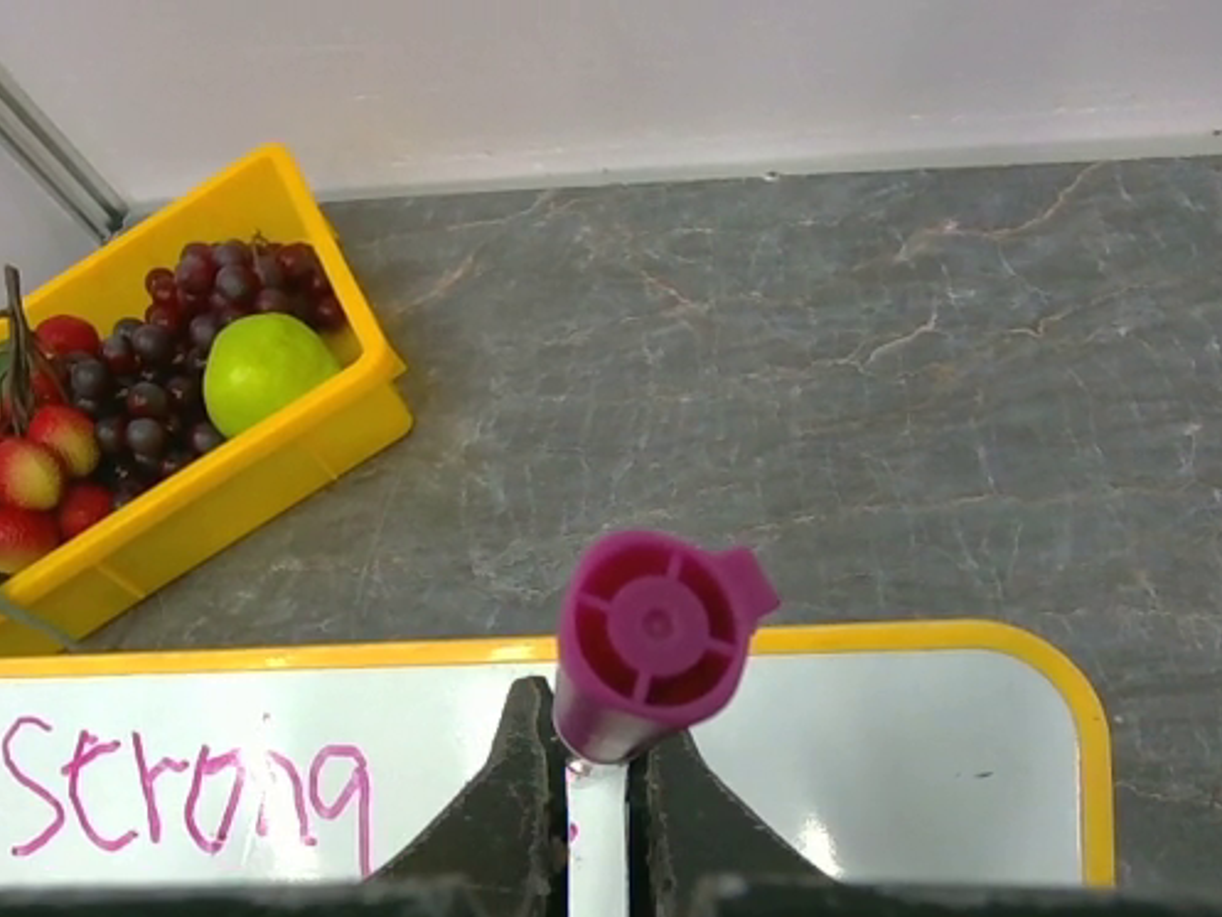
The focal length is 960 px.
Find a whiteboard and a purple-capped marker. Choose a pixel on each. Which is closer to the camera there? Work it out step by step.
Whiteboard: at (910, 751), depth ≈ 19.8 cm
Purple-capped marker: at (660, 613), depth ≈ 7.5 cm
Depths: 7.5 < 19.8
Answer: purple-capped marker
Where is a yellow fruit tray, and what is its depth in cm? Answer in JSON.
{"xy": [266, 468], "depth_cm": 49.0}
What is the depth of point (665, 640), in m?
0.075
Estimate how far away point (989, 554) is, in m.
0.388
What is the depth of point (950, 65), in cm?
48.7
